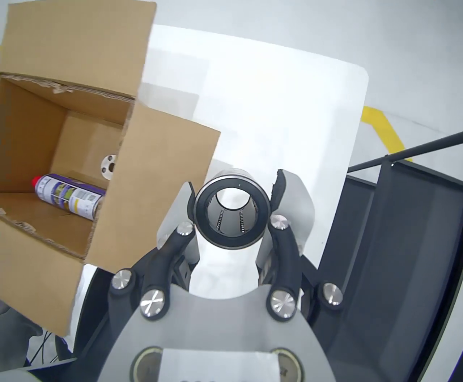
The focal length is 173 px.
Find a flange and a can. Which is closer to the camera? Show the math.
Flange: pixel (107, 167), depth ≈ 36.1 cm
Can: pixel (70, 195), depth ≈ 32.3 cm
Comparison: 32.3 < 36.1
Closer to the camera: can
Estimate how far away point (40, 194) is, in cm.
33.1
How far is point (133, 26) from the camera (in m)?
0.20
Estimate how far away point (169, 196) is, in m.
0.22
